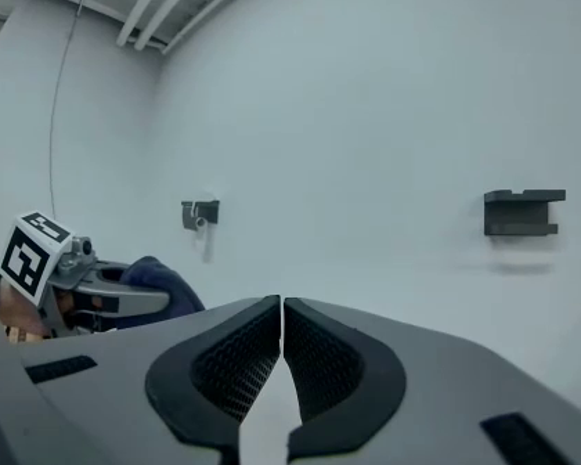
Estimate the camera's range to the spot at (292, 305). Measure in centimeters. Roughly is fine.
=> It's roughly 11 cm from the lens.
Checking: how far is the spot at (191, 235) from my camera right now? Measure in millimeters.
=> 1056 mm or so.
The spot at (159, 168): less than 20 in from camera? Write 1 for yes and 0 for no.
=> 0
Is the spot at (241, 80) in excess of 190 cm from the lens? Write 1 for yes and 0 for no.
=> 0
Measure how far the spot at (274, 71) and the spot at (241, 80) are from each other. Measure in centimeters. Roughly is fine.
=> My estimate is 21 cm.
